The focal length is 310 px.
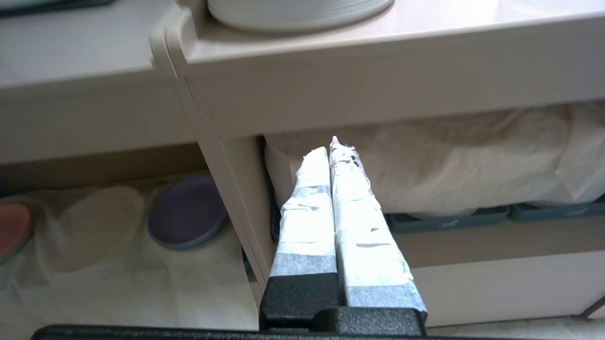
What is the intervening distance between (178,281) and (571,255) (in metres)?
0.816

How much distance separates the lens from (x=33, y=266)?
2.175 ft

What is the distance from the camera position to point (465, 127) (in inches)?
21.34

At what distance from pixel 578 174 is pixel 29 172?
129.1 centimetres

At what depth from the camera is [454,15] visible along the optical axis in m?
0.306

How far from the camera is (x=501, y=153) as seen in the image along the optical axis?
1.750 ft

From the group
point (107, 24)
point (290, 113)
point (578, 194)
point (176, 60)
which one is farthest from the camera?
point (578, 194)

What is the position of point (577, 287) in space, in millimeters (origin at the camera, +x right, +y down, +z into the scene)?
(658, 278, 718)

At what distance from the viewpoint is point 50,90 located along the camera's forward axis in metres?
0.303

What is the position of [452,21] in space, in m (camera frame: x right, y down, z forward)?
(0.148, -0.149, 0.296)

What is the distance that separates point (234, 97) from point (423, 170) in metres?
0.370

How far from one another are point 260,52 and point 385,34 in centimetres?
12.1

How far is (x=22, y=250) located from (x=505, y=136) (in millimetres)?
1037

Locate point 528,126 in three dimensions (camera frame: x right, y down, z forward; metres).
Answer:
(0.398, -0.079, 0.528)

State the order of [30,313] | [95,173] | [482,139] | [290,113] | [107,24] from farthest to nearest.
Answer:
[95,173] → [30,313] → [482,139] → [107,24] → [290,113]

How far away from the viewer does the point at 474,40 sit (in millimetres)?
289

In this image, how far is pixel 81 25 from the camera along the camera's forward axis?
1.389 feet

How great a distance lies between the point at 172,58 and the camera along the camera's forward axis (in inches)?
11.40

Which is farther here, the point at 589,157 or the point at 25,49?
the point at 589,157

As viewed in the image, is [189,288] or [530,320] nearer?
[189,288]

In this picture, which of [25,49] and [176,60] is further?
[25,49]

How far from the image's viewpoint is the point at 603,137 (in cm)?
52.3

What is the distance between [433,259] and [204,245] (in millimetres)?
473
